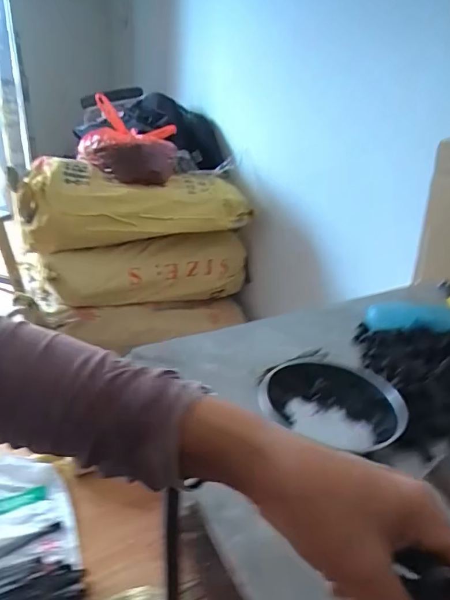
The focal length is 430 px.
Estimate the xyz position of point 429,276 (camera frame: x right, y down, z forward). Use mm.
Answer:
(425, -50, 898)

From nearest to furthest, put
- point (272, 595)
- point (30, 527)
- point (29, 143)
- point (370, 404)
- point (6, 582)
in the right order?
point (272, 595) < point (370, 404) < point (6, 582) < point (30, 527) < point (29, 143)

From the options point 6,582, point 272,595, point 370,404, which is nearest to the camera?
point 272,595

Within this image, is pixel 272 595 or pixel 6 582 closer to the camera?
pixel 272 595

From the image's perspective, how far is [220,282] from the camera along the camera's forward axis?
4.555ft

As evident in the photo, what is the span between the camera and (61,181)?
1.199m

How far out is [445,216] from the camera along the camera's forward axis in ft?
2.755

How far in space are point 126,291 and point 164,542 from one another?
0.698m

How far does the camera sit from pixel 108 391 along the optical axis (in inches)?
9.74

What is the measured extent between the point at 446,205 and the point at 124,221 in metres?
0.784

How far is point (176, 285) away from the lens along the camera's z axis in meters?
1.311

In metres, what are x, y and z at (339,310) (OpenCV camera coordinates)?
(0.181, 0.017, 0.683)

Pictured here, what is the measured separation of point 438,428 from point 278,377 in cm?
17.5

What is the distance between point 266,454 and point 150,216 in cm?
107.3

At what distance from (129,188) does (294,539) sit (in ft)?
3.822

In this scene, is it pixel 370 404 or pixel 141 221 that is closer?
pixel 370 404

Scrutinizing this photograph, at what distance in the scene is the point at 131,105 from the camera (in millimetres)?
2045

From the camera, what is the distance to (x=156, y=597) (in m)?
0.997

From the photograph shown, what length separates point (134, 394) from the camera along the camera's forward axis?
0.797 ft

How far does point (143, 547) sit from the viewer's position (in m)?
1.156

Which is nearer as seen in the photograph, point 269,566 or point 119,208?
point 269,566

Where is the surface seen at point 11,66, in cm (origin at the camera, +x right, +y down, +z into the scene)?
(-118.0, -129.1, 238.5)

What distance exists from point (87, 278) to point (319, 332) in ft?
2.633
